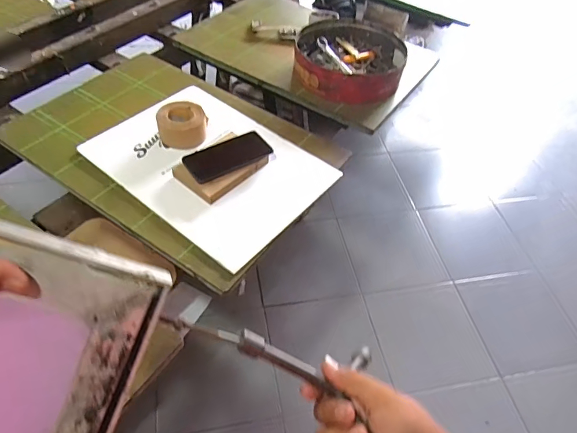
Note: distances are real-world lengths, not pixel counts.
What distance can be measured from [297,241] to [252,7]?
2.865ft

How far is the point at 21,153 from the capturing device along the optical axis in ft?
2.58

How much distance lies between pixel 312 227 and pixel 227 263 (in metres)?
1.09

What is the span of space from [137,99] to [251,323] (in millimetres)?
975

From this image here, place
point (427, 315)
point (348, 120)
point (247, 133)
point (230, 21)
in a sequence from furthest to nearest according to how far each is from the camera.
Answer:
point (427, 315)
point (230, 21)
point (348, 120)
point (247, 133)

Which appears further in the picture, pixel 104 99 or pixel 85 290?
pixel 104 99

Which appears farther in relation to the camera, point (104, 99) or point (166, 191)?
point (104, 99)

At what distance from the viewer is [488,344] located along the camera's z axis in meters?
1.61

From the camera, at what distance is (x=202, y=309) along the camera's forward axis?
1545mm

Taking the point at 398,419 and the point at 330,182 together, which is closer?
the point at 398,419

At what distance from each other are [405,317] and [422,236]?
1.214ft

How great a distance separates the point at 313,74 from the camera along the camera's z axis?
3.025 feet

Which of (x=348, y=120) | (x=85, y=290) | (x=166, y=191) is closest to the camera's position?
(x=85, y=290)

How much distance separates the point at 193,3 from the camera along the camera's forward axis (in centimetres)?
119.6

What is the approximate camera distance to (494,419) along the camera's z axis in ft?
4.54

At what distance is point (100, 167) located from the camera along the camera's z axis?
77.3 centimetres

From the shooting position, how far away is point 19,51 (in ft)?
3.27

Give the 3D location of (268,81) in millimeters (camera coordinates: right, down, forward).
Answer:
(-46, -317, 993)

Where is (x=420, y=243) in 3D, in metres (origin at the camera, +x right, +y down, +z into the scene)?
(0.600, 0.122, 1.917)

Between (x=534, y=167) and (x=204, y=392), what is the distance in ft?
6.40

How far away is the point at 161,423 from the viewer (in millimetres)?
1300

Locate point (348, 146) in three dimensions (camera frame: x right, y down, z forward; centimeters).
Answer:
(31.2, -36.5, 220.9)

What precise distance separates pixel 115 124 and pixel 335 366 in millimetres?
726
